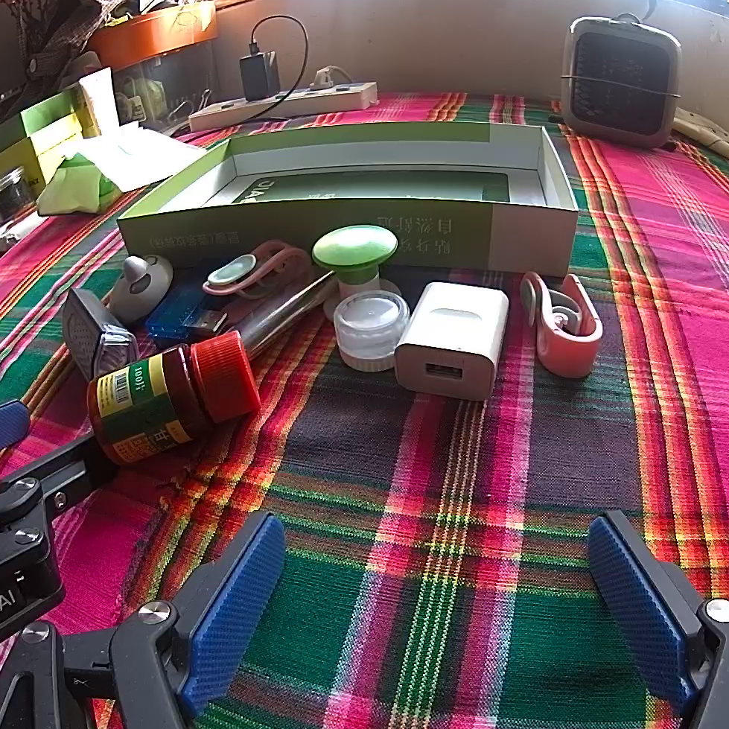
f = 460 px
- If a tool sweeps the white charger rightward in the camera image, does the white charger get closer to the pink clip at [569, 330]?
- Yes.
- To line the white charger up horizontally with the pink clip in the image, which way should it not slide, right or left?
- Left.
